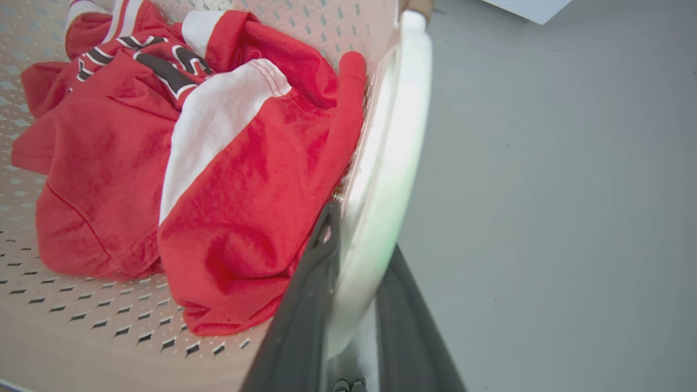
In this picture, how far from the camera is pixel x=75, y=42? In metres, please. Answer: ~0.231 metres
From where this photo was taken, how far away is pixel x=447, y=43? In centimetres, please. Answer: ~44.7 centimetres
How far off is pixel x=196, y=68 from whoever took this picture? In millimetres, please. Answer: ~214 millimetres
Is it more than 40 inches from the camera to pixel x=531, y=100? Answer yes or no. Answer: no
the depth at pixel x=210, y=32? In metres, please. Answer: ~0.226 metres
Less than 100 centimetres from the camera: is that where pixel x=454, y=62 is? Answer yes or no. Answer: yes
